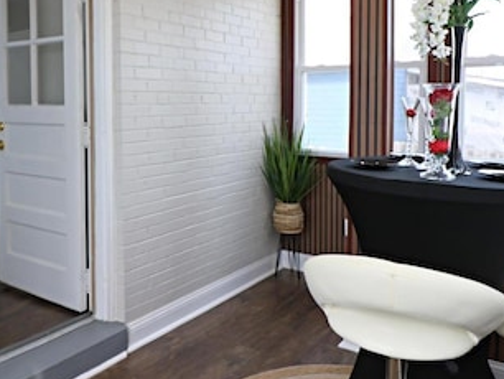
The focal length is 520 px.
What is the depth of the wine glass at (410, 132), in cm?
221.1
